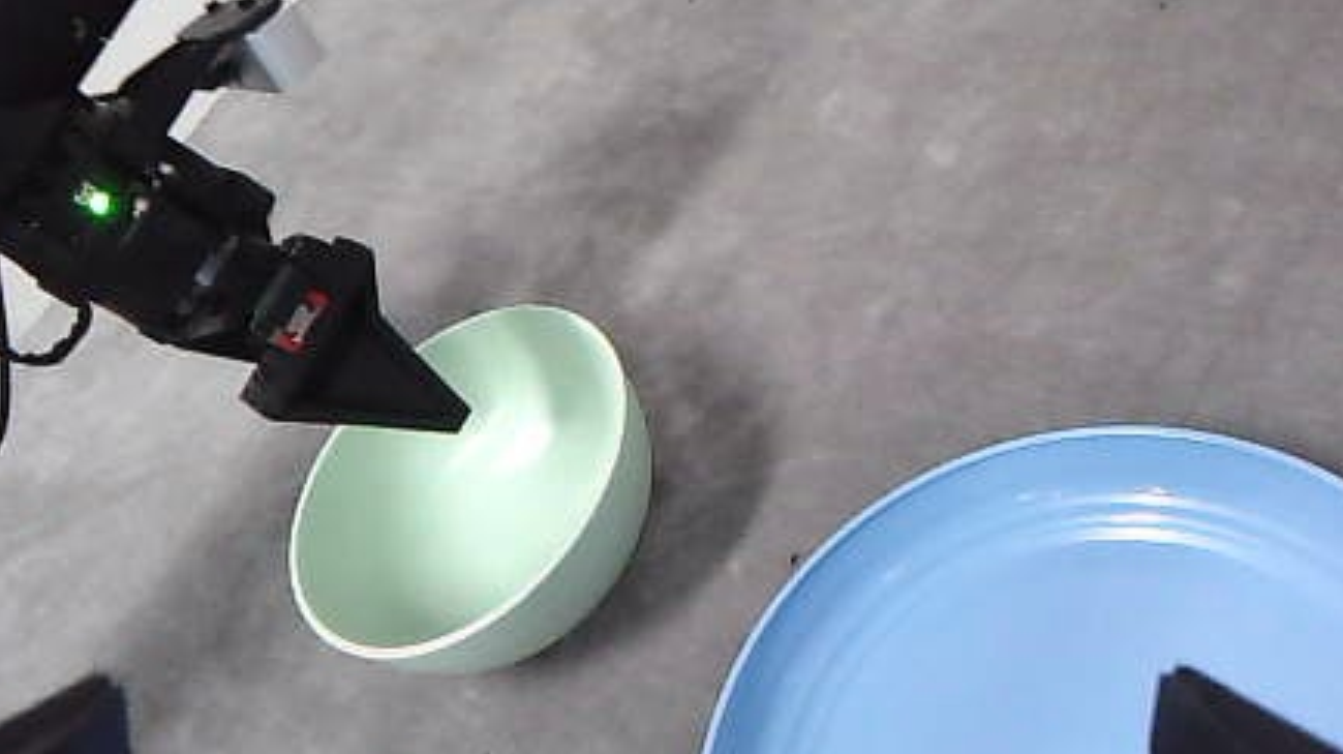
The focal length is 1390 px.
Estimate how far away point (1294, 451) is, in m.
0.375
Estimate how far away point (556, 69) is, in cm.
68.0
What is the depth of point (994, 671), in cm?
37.4
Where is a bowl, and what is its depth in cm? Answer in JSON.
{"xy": [476, 482], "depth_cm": 53.0}
